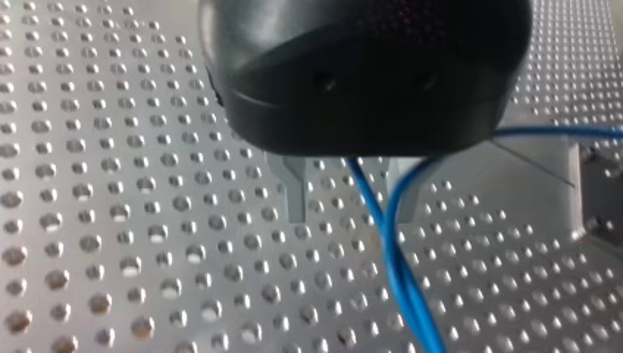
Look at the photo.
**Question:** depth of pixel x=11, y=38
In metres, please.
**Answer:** 0.252 m

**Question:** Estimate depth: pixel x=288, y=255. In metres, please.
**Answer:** 0.225 m

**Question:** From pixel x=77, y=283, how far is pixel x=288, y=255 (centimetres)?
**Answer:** 9.4 cm

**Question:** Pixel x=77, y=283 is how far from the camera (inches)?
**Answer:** 7.3 in

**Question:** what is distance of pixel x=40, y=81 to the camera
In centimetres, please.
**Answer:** 24.1 cm

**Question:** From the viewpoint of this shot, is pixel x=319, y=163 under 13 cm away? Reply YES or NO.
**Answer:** NO

